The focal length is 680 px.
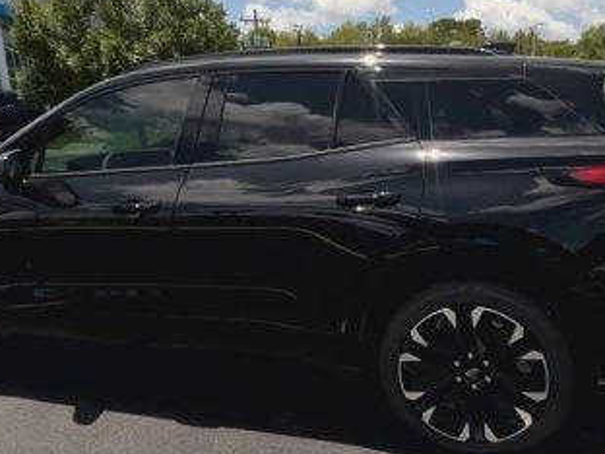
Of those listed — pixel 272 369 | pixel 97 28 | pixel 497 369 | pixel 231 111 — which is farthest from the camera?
pixel 97 28

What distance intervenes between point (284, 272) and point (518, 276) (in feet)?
3.54

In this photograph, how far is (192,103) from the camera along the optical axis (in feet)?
11.5

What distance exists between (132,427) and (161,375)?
655 millimetres

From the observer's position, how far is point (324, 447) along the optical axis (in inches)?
125

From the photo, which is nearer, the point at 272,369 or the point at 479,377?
the point at 479,377

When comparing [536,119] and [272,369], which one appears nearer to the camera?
[536,119]

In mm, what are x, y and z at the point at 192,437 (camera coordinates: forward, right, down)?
(3359, -530, 1033)

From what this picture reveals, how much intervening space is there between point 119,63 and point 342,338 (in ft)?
80.4

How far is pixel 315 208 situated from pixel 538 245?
99cm

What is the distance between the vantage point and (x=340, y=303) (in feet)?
10.3

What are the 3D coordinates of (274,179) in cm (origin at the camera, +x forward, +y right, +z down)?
(320, -12, -22)

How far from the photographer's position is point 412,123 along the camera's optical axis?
3070mm

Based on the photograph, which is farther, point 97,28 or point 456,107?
point 97,28

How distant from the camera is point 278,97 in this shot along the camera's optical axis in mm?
3347

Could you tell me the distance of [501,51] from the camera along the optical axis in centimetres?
353

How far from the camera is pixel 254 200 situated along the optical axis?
321 cm

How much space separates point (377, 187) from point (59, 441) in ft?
6.50

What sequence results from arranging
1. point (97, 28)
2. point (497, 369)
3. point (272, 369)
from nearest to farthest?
point (497, 369) < point (272, 369) < point (97, 28)

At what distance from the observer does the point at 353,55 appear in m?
3.32

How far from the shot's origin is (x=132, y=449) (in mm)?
3276

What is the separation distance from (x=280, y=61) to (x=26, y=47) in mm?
25332

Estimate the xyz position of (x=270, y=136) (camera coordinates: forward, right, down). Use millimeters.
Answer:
(3301, -143, -426)
